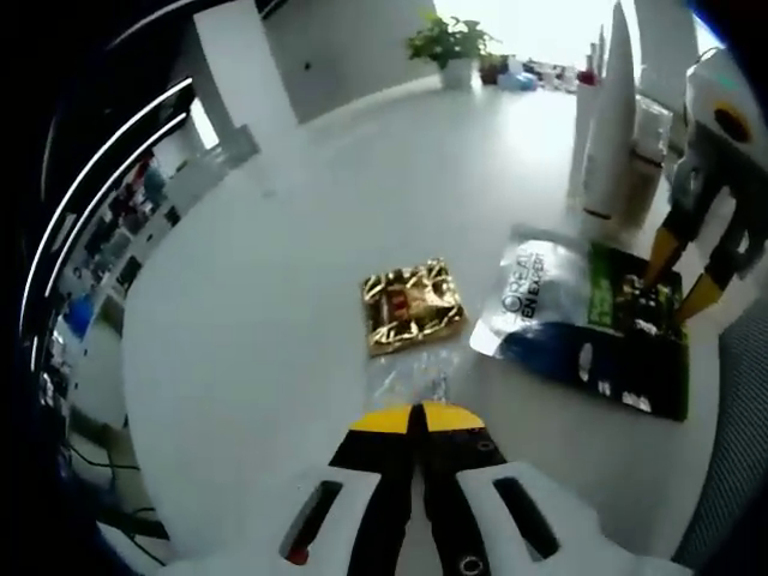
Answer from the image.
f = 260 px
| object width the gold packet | 6.2 centimetres |
